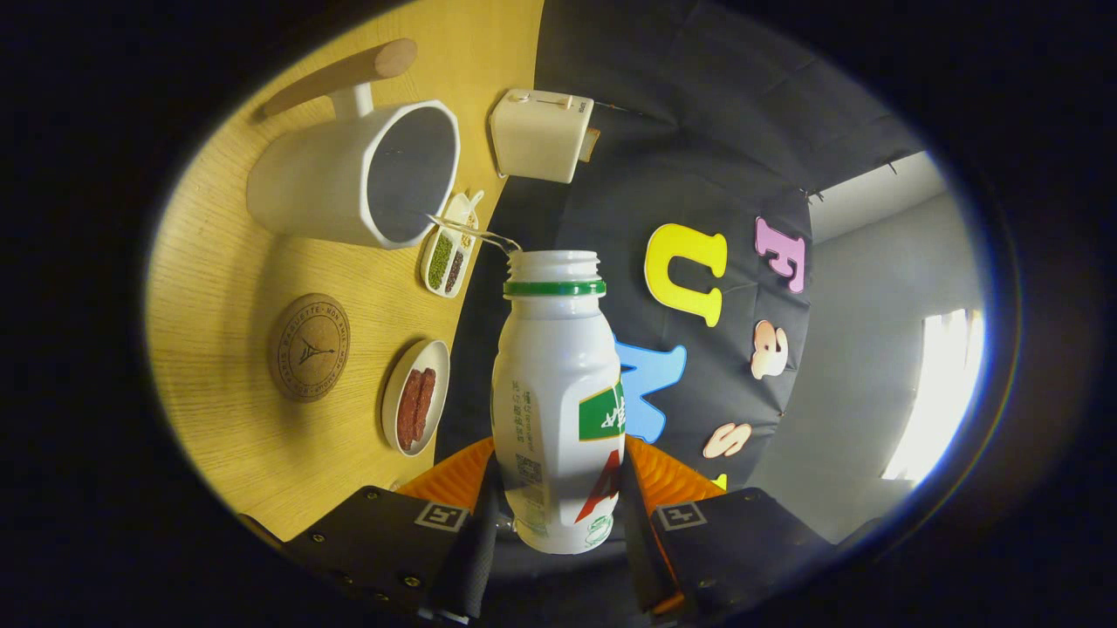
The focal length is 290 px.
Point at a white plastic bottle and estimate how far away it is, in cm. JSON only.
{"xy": [556, 369], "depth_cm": 9.1}
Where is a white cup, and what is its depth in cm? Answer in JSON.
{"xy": [351, 180], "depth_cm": 6.6}
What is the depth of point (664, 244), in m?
0.83
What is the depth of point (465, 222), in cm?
45.9
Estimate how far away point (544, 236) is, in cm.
77.6
